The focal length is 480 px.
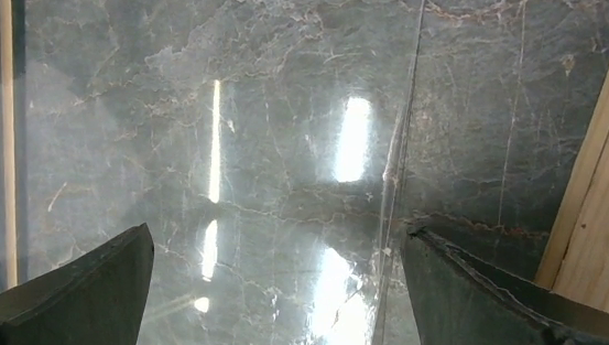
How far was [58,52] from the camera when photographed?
0.259 meters

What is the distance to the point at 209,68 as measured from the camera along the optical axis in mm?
195

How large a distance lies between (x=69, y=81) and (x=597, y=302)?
0.258m

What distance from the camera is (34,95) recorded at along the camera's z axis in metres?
0.282

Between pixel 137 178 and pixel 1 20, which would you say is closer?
pixel 137 178

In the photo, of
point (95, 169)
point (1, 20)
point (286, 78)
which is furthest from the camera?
point (1, 20)

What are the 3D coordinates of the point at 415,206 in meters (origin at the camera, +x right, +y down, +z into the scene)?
(0.035, 0.011, 0.153)

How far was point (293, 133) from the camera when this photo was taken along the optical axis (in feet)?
0.576

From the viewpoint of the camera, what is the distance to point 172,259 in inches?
8.91

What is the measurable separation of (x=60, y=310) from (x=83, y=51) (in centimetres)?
19.8

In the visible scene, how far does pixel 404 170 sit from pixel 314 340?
7.8cm

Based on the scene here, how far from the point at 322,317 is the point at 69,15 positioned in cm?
20.3

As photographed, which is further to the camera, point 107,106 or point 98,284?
point 107,106

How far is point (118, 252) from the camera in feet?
0.377

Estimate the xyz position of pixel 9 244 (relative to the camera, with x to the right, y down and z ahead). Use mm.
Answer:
(-209, 51, 324)

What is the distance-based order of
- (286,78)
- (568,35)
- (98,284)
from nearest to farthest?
(98,284), (568,35), (286,78)

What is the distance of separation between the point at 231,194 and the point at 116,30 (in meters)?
0.103

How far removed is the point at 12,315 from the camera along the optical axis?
0.248 ft

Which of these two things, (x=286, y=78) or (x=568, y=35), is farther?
(x=286, y=78)

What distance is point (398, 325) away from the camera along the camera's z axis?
0.162 meters

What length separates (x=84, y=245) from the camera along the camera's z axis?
10.72 inches

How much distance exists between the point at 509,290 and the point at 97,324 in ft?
0.281

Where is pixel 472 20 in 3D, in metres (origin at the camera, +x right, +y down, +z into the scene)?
(0.047, -0.042, 0.136)
